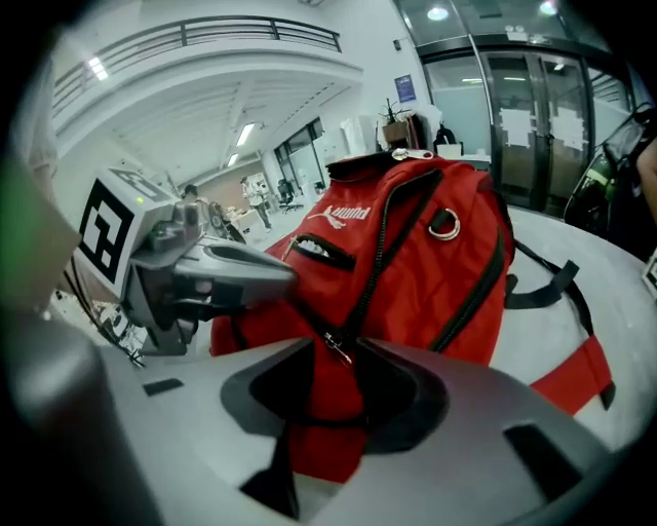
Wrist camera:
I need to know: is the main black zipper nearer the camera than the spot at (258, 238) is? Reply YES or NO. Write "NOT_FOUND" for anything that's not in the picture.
YES

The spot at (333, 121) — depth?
268.1cm

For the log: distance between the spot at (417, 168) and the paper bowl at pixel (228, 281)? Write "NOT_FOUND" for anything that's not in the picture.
NOT_FOUND

